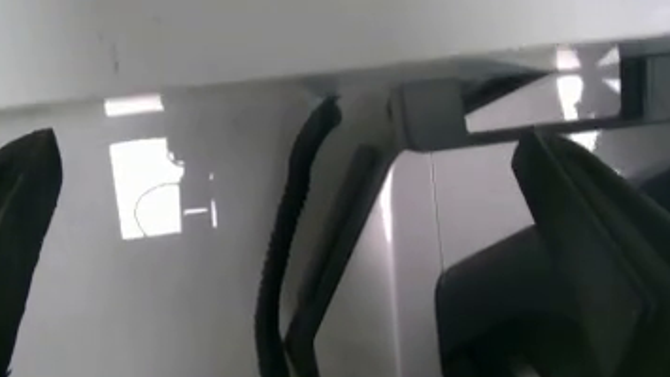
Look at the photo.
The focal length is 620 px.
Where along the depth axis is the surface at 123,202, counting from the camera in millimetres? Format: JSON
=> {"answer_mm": 626}
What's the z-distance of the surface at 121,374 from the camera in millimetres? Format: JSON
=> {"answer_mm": 659}
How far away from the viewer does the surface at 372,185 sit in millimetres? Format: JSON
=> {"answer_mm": 370}
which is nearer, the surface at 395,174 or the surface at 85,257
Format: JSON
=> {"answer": "surface at 395,174"}
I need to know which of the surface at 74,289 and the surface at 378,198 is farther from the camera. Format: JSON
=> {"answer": "surface at 74,289"}
